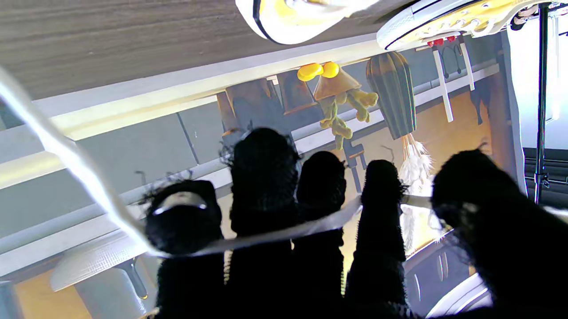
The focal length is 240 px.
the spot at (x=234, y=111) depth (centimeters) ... 39.0
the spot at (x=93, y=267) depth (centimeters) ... 32.8
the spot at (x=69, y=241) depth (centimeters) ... 31.6
